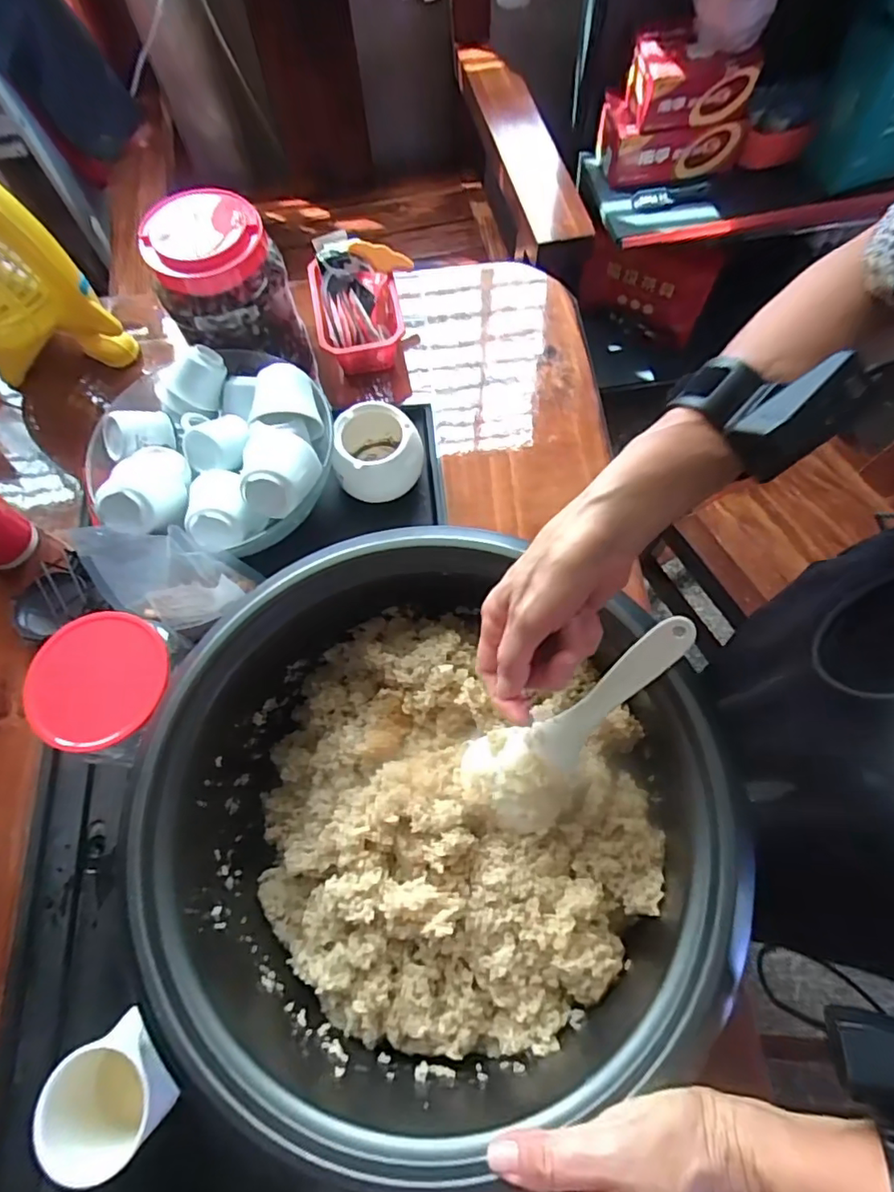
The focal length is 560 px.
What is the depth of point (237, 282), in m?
0.511
